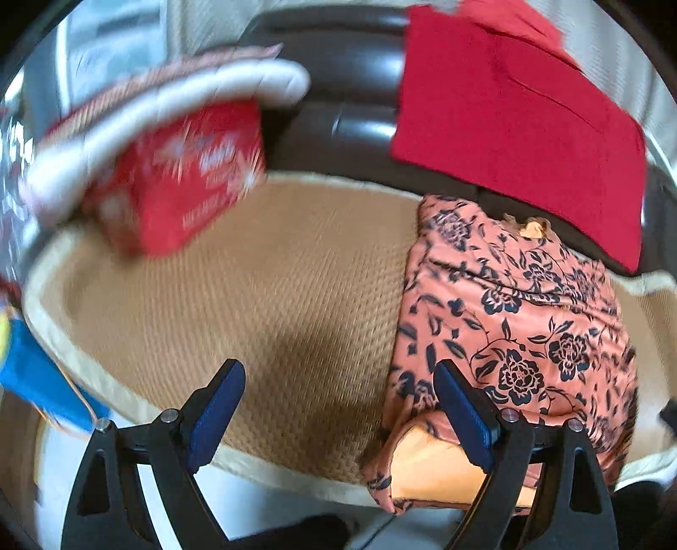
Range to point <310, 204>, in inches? 17.0 in.
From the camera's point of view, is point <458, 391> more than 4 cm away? Yes.
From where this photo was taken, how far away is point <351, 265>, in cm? 33.4 cm.
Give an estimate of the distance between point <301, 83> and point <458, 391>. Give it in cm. 55.0 cm.
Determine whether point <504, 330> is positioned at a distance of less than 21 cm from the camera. No.
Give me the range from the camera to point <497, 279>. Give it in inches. 12.2 in.
